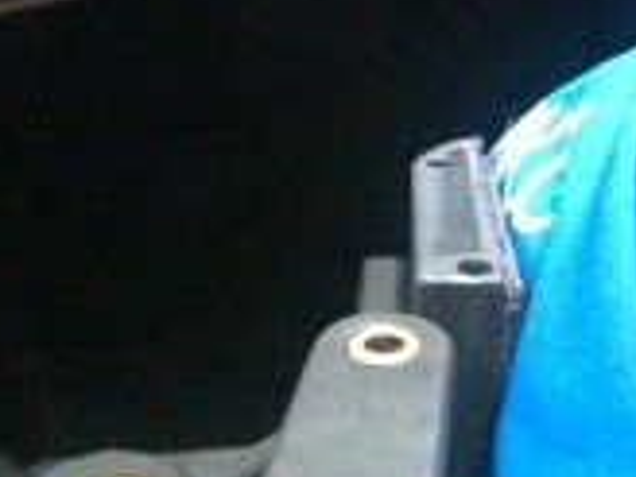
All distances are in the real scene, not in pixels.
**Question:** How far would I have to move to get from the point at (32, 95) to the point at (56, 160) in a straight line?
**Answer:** about 0.11 m

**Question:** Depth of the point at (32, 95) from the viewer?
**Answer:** about 1.40 m

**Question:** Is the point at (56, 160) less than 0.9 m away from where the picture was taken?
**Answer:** no

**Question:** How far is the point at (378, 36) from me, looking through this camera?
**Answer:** about 1.23 m

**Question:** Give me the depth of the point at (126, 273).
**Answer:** about 1.46 m

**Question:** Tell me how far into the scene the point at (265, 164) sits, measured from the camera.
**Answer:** about 1.34 m

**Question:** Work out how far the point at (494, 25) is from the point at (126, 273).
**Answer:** about 0.74 m

